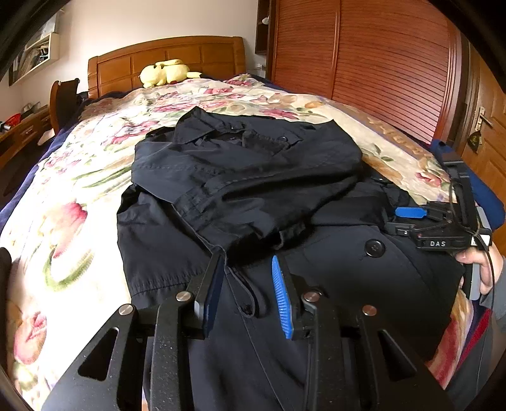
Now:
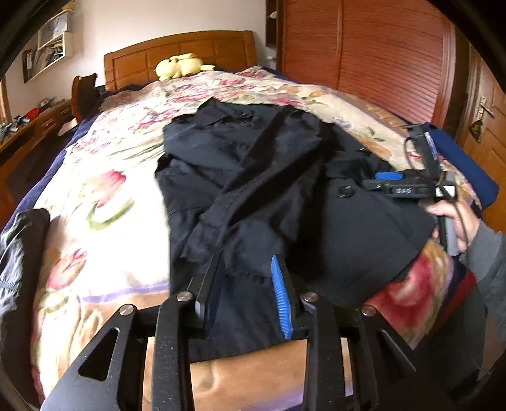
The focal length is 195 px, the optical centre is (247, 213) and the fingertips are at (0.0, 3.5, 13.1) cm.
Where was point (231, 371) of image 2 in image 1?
out of view
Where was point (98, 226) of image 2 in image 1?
[55, 286]
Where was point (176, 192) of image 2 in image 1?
[141, 255]
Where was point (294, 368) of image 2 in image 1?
out of view
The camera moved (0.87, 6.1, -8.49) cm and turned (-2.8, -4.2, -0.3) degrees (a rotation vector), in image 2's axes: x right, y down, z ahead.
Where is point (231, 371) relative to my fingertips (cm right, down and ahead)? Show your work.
Match in image 1: out of view, so can't triangulate
Estimated depth ~ 11.3 cm
Right of the camera ~ -1.2 cm
Down from the camera ~ 12.2 cm
Offset = (right, down, depth) - fingertips = (-1.2, 12.2, 11.3) - (0.0, 3.5, 13.1) = (-1.2, 8.7, -1.8) cm
Would the fingertips close on that exact spot? no
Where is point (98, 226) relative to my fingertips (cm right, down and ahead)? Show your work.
Match in image 1: (55, 286)
Lens distortion: too large to triangulate
Estimated depth ~ 24.1 cm
Right of the camera ~ -23.5 cm
Down from the camera ~ 2.1 cm
Offset = (right, down, depth) - fingertips = (-23.5, 2.1, 24.1) - (0.0, 3.5, 13.1) = (-23.5, -1.4, 11.0) cm
Would the fingertips close on that exact spot? no
